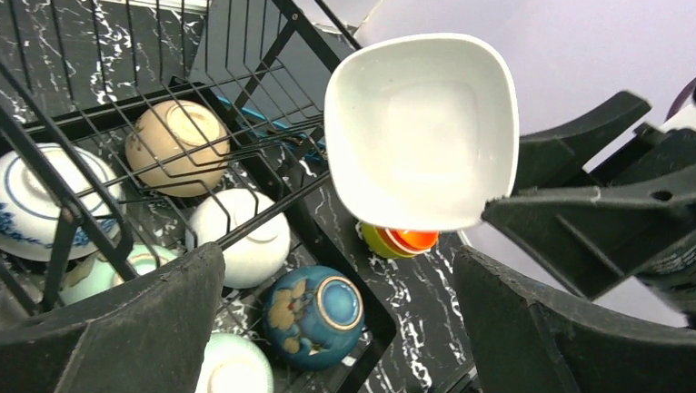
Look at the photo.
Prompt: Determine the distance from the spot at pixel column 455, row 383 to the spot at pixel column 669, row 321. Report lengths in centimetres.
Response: 37.9

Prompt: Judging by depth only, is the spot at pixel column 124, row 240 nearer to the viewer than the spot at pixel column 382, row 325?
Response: yes

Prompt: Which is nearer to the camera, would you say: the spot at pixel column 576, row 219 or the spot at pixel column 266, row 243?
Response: spot at pixel column 576, row 219

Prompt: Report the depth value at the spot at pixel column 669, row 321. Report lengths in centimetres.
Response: 64.4

